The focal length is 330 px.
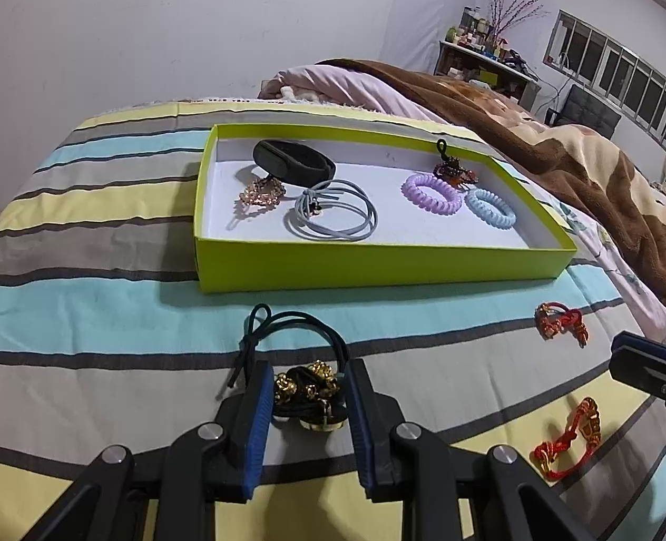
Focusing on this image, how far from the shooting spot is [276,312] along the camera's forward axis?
0.154 meters

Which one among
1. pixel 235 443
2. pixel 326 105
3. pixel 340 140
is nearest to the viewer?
pixel 235 443

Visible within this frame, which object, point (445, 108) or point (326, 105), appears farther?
point (445, 108)

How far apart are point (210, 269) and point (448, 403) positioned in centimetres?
12.8

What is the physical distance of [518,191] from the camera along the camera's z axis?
275mm

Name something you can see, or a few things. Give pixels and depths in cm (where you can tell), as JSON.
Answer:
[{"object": "lime-green tray", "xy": [386, 265], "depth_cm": 16.4}, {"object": "brown blanket", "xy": [576, 160]}, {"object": "blue coil", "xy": [491, 207]}, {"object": "purple coil", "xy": [432, 192], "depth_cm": 27.4}, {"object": "rose-gold chain", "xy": [262, 194]}, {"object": "black band", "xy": [294, 163]}]

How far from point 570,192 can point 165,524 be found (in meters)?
0.766

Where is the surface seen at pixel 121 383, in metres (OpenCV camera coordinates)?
(-0.088, 0.047, 0.110)

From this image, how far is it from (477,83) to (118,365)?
2553 mm

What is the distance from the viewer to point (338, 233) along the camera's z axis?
0.195 metres

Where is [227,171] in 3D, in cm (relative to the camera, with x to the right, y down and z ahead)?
(-8.1, -7.8, 23.6)

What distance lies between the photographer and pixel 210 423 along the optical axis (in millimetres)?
76

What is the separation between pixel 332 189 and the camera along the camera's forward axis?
21.9 cm

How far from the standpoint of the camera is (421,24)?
5.306ft

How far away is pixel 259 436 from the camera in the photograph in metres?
0.080

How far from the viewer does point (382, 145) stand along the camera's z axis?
279 mm

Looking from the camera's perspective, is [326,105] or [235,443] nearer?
[235,443]

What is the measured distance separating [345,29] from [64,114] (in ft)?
4.364
